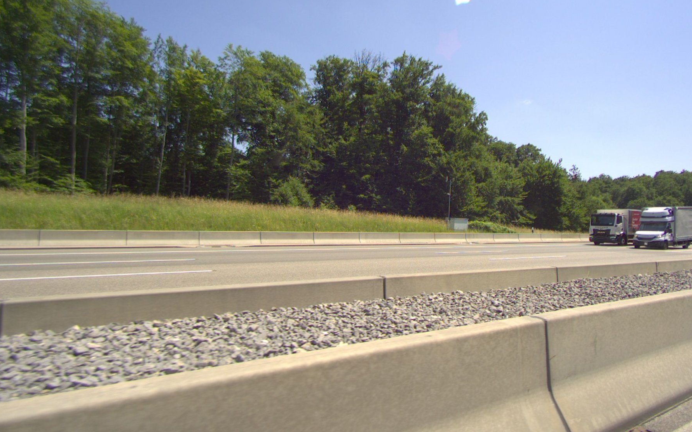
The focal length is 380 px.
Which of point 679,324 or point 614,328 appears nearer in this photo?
point 614,328

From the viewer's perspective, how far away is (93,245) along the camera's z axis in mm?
18847

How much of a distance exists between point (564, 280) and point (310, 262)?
8.68 meters

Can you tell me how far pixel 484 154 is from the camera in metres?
61.8

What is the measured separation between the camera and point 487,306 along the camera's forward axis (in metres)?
4.00

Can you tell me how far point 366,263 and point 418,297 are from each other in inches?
339

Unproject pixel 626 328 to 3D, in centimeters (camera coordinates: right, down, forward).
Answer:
(241, 93, 319)

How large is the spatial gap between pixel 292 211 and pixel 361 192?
861 inches

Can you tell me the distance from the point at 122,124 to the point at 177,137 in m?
11.6

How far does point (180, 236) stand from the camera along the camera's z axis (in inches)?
845

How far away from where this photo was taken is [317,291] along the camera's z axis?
165 inches

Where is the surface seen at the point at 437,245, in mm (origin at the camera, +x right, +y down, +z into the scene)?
(5775, 1767, 23896)

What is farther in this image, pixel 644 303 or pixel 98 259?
pixel 98 259

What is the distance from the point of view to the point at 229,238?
74.3ft

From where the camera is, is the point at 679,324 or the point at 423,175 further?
the point at 423,175

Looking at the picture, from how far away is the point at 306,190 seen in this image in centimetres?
5557

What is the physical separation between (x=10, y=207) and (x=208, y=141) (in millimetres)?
51171

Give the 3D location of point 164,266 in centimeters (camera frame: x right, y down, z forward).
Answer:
(-532, 144, 1145)

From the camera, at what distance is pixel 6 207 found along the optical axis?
2262 centimetres

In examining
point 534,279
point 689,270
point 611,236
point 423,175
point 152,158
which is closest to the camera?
point 534,279

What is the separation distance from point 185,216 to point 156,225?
2244mm

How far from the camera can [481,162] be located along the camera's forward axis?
54299mm

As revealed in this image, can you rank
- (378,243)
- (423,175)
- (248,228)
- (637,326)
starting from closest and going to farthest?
(637,326) < (378,243) < (248,228) < (423,175)
